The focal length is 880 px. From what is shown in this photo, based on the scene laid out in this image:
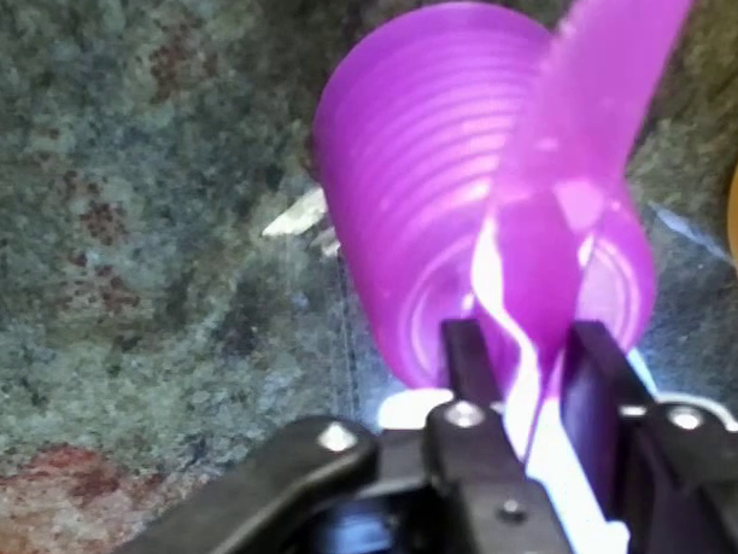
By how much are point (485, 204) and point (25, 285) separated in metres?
0.156

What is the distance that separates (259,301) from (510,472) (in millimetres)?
169

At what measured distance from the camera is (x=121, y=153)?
23.8cm

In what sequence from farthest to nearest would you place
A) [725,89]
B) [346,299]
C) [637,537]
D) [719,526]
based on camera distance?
[346,299] > [725,89] > [637,537] > [719,526]

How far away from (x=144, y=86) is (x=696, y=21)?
0.473 ft

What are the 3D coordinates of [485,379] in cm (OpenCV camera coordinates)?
(1.9, 1.7, 14.2)

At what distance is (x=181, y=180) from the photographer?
0.244 metres

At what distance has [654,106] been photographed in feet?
0.800

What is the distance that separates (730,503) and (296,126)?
0.165 m

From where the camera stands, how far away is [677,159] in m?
0.254

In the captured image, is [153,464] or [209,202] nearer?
[209,202]

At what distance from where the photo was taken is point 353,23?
8.82 inches

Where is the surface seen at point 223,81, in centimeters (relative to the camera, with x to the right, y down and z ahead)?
(-3.8, -5.1, 22.9)

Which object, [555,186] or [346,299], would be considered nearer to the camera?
[555,186]

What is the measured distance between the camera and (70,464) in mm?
298

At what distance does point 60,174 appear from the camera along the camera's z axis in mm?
240

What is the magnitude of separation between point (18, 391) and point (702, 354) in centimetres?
22.3

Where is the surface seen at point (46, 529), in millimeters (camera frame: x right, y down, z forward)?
(-115, 90, 314)

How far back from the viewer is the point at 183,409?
0.289 metres

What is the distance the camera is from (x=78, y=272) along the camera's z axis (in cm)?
25.7

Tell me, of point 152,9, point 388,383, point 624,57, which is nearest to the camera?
point 624,57

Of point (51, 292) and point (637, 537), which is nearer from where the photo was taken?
point (637, 537)

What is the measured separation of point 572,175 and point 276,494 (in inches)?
3.28
